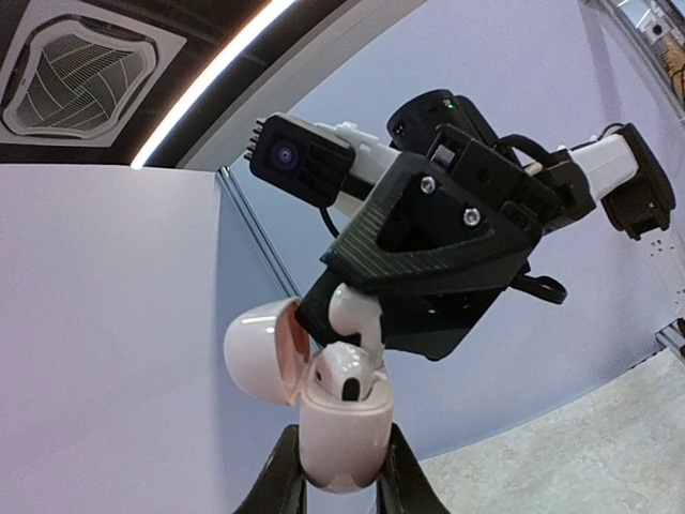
[request] how far is it the pale pink charging case located at [343, 439] to point [111, 238]
Answer in inches. Just the number.
[reply] 26.3
[request] Depth to the pale pink charging case located at [343, 439], please. Answer in inches. Just the number.
[reply] 2.6
[request] Point [599, 260] is how far from point [127, 65], in inches? Just the number.
[reply] 87.6
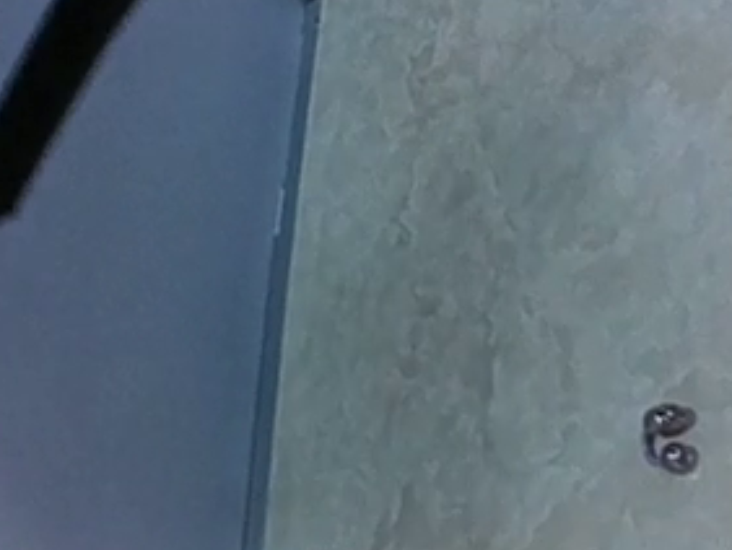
[request] how far is it point [351, 35] to point [289, 27]
Answer in inches. Just the number.
[reply] 5.0
[request] Depth to point [359, 9], please. Answer in inches. Just the number.
[reply] 28.6
[request] Point [390, 372] is how far from point [170, 380], in inches? Just the number.
[reply] 6.6
